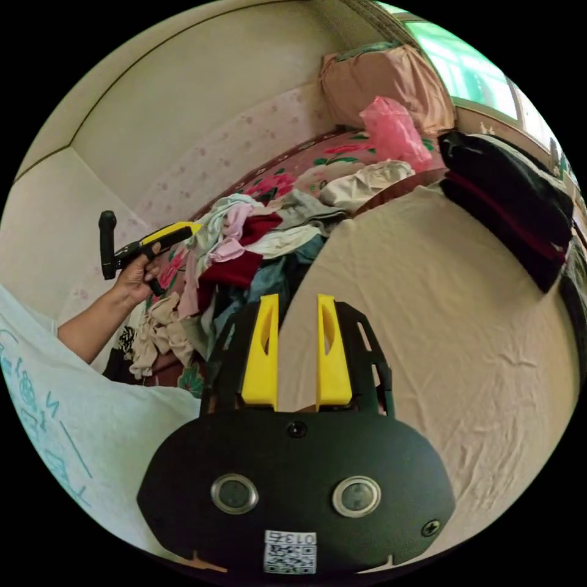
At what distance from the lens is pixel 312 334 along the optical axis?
0.265 m

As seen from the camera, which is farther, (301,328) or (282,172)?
(282,172)

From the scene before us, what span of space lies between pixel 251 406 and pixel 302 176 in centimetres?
107.5

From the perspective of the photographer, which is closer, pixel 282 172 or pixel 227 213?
pixel 227 213

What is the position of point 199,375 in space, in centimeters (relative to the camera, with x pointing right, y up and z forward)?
(-28.7, -23.0, 44.2)

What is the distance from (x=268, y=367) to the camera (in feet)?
0.231

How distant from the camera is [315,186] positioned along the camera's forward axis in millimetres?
700

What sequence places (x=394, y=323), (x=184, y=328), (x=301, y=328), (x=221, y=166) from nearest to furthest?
(x=394, y=323), (x=301, y=328), (x=184, y=328), (x=221, y=166)

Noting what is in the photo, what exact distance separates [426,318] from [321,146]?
1548mm

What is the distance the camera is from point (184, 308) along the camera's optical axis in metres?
0.518

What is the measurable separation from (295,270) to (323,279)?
7.7 cm

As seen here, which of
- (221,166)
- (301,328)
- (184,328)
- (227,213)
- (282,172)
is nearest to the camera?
(301,328)

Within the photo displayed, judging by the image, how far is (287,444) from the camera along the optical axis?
0.041 meters

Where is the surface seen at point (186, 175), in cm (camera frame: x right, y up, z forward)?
(-108.8, 123.1, 124.9)

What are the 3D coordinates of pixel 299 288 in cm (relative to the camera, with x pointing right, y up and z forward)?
(0.8, 2.0, 31.5)

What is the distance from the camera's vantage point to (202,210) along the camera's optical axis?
1.465 meters

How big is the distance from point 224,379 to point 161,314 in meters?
0.738

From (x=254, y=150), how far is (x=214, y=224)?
1586mm

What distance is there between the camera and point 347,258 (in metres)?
0.298

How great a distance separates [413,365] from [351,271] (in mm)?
176

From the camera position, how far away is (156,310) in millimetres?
598

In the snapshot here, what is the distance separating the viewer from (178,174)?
120.8 centimetres

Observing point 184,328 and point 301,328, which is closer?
point 301,328
